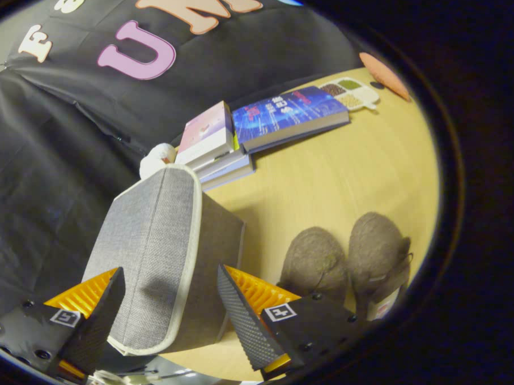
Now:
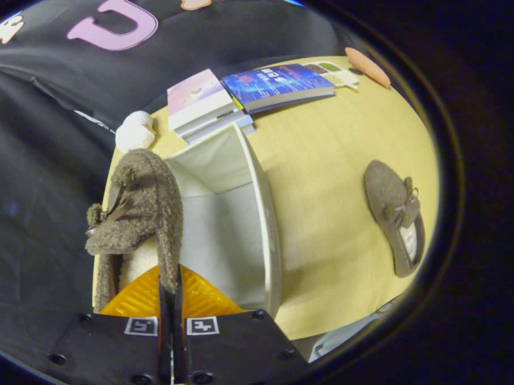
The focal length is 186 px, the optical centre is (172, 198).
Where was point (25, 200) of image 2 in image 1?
[59, 210]
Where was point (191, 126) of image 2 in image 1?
[191, 166]
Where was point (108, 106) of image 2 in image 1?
[143, 135]
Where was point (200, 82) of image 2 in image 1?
[210, 117]
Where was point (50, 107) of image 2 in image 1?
[91, 132]
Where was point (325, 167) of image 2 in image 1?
[313, 217]
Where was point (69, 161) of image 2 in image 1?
[104, 182]
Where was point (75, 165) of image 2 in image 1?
[109, 187]
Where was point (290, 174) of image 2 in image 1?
[274, 221]
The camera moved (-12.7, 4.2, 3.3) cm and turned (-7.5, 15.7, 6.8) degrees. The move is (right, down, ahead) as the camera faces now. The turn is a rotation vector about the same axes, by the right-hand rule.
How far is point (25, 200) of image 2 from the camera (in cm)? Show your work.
Same point in image 1: (59, 210)
Lens distortion: too large to triangulate
Estimated depth ≈ 52.3 cm
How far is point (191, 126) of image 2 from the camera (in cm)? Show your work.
Same point in image 1: (191, 166)
Lens distortion: too large to triangulate
Estimated depth ≈ 37.7 cm
